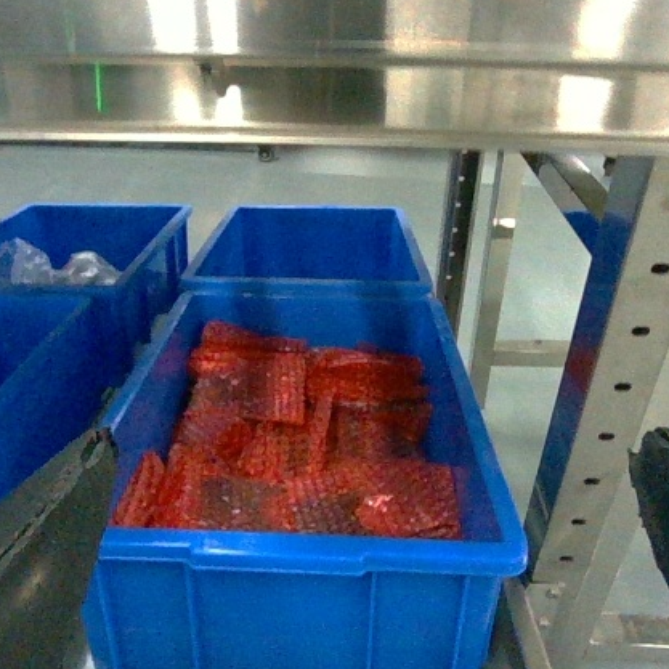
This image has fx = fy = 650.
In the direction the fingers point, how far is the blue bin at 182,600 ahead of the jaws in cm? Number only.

22.2

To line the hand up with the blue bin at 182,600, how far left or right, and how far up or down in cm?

left 10.9 / down 35.9

